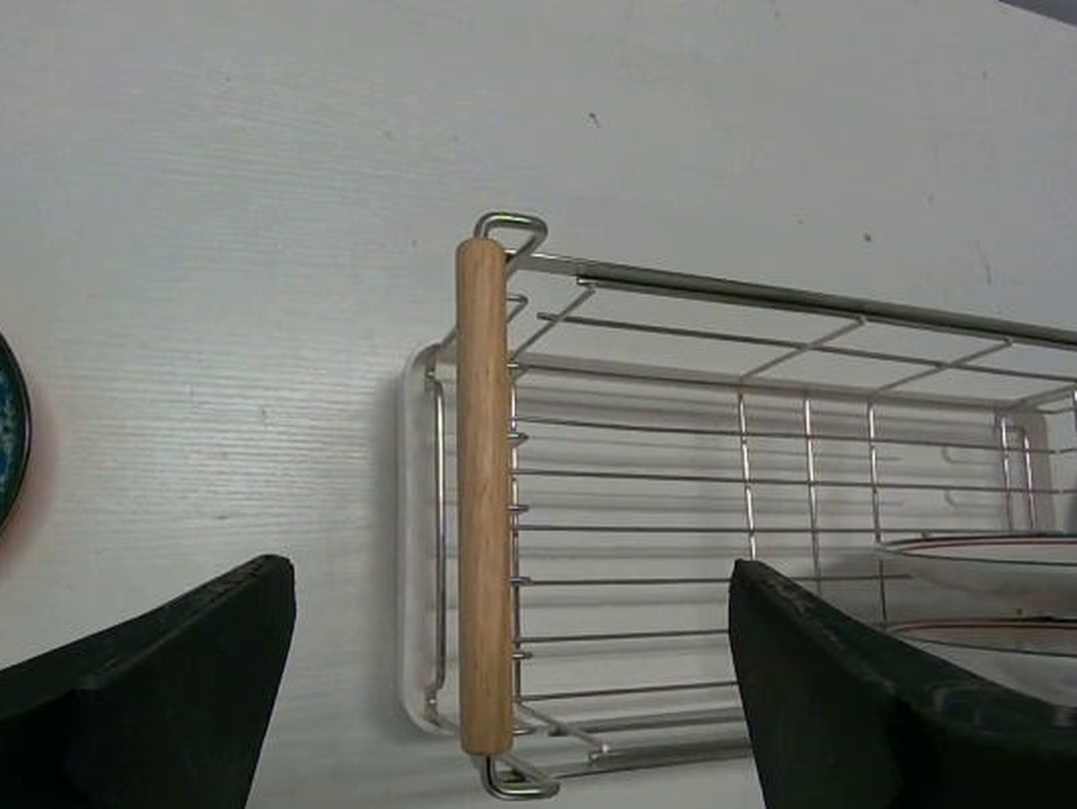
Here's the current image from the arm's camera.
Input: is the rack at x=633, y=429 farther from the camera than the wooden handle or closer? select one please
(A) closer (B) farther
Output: B
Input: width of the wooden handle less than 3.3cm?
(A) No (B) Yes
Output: B
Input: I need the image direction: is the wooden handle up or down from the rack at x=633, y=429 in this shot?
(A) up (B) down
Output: A
